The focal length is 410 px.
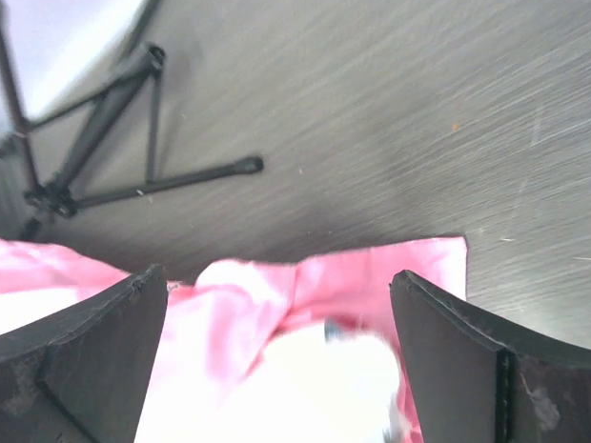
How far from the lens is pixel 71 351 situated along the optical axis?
0.08 meters

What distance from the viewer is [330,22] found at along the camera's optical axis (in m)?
0.36

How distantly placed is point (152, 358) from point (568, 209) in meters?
0.28

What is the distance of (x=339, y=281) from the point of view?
33.1cm

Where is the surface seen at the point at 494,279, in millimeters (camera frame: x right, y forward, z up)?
(146, 304, -43)

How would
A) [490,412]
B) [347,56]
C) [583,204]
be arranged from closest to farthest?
1. [490,412]
2. [583,204]
3. [347,56]

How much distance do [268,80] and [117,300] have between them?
1.092 ft

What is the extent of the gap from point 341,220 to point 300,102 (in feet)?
0.38

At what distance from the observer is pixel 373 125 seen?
1.138ft

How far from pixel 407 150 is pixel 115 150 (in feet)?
1.24

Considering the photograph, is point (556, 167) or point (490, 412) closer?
point (490, 412)

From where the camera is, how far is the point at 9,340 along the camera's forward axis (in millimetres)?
80

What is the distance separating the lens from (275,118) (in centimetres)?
39.8

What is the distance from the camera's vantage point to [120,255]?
0.53 metres

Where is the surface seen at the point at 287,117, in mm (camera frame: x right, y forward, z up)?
(-8, 390, 98)

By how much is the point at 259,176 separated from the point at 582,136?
10.34 inches

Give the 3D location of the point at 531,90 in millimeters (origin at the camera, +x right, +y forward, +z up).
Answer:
(162, 286, 90)

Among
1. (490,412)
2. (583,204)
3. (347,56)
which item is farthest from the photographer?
(347,56)

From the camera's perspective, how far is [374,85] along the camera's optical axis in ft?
1.13

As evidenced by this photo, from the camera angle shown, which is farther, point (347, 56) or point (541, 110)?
point (347, 56)

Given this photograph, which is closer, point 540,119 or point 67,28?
point 540,119

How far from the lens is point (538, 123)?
11.23 inches

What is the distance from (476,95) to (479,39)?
0.04m
